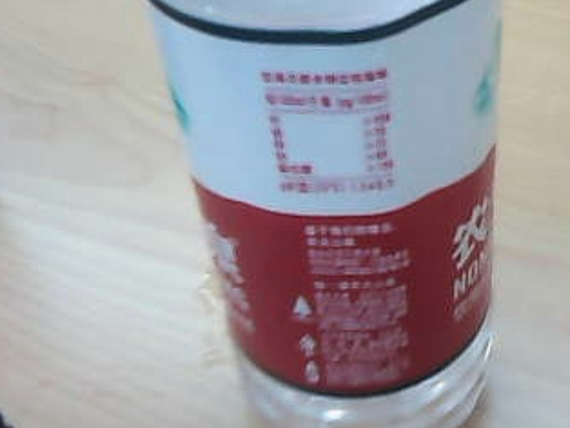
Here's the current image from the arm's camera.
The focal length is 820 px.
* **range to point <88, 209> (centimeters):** 29
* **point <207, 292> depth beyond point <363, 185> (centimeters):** 12
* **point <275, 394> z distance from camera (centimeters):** 19
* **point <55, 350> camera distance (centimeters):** 25
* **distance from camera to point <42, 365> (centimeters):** 24
